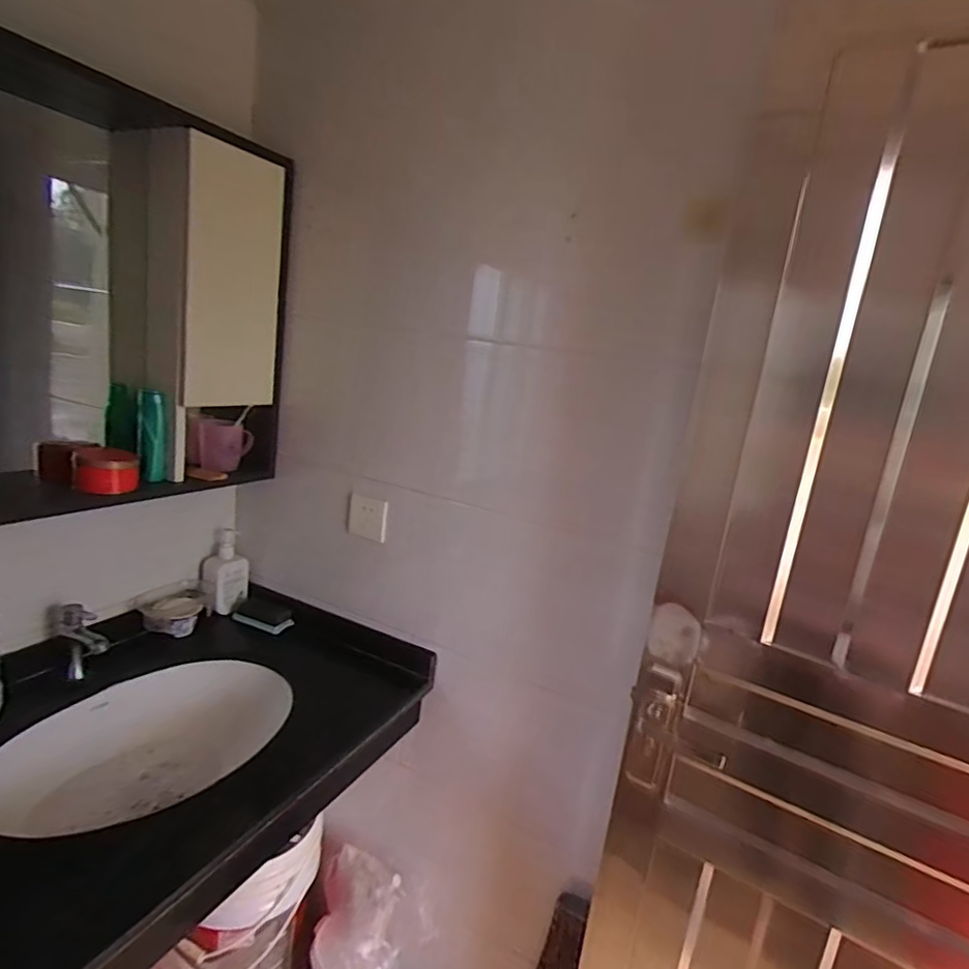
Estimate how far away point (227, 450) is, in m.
1.194
